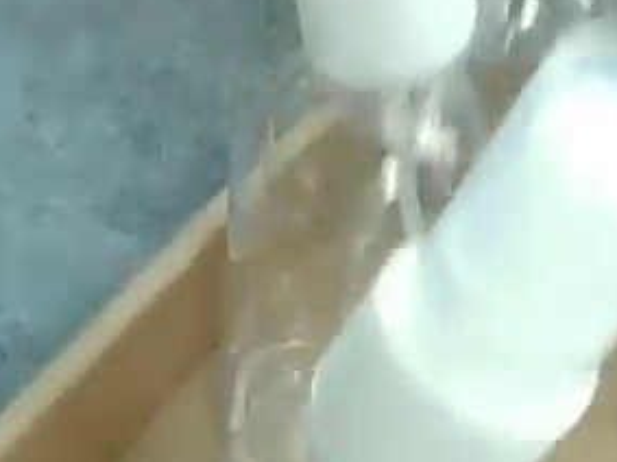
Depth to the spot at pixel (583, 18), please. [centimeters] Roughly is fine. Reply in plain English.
The photo places the spot at pixel (583, 18) at a depth of 18 cm.

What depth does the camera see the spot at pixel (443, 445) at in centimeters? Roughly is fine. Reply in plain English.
The spot at pixel (443, 445) lies at roughly 9 cm from the camera.

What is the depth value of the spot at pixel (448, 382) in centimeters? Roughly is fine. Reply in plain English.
The spot at pixel (448, 382) lies at roughly 9 cm from the camera.

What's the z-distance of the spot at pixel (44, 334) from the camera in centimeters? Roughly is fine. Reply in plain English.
In this image, the depth of the spot at pixel (44, 334) is roughly 23 cm.

